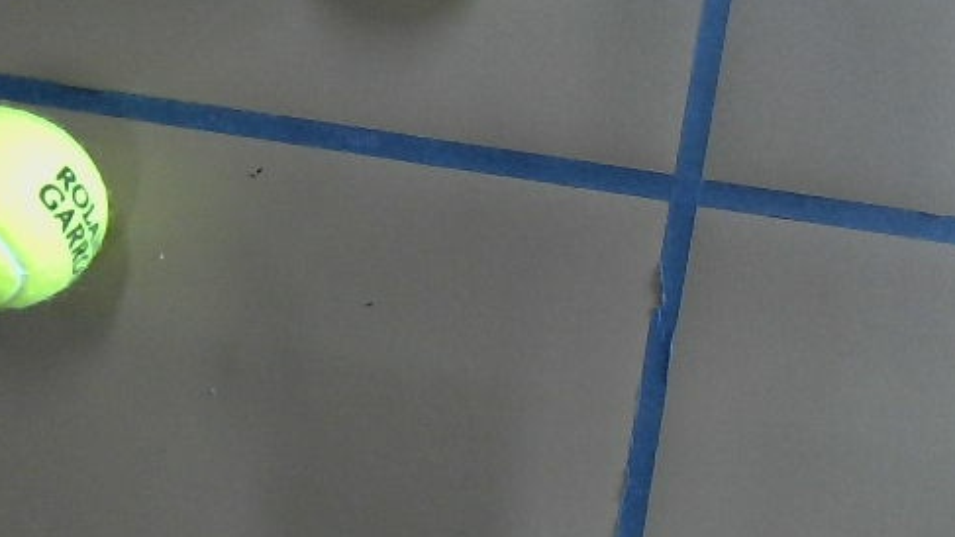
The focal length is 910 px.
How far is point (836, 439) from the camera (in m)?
0.331
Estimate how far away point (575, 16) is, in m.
0.335
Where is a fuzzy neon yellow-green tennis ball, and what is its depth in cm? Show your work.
Location: (28, 198)
Opposite edges: (27, 112), (27, 304)
Apparent size = 304 − 112 = 192 px
True size ≈ 6.4 cm
Depth = focal length × true size ÷ apparent size = 910 × 6.4 ÷ 192 = 30.3 cm
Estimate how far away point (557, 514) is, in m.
0.335
